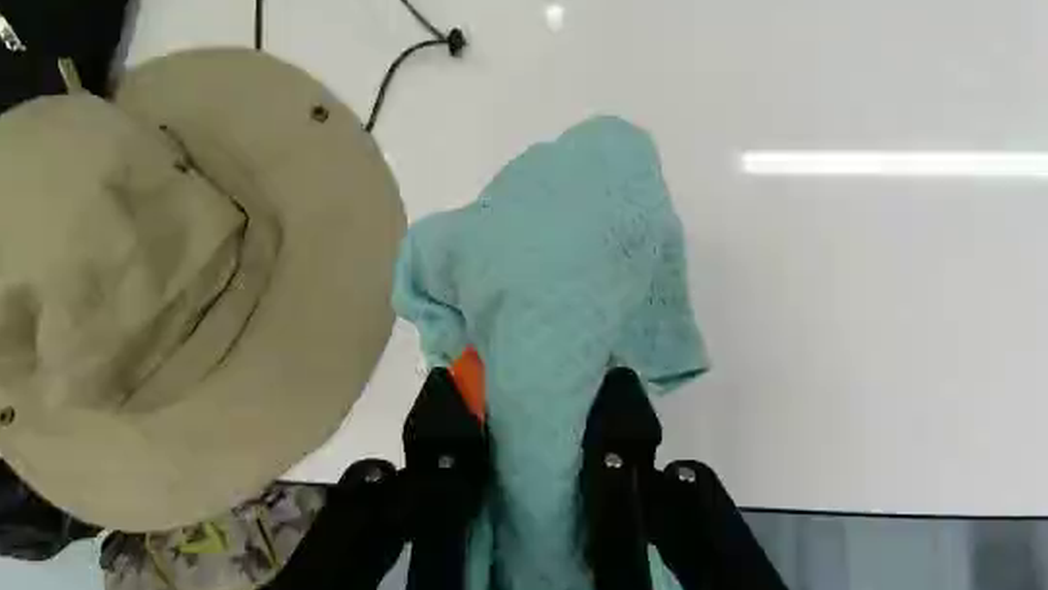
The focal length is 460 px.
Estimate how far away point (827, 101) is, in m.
0.295
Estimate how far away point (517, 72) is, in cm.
32.3
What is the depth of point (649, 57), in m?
0.314
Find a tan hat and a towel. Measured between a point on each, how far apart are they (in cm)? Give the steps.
Tan hat: at (156, 272), depth: about 23.1 cm
Towel: at (554, 276), depth: about 11.3 cm
Gap across the image: about 19.2 cm
Depth gap = 23.1 - 11.3 = 11.8 cm
Distance = sqrt(gap across the image^2 + depth gap^2) = sqrt(19.2^2 + 11.8^2) = 22.5 cm
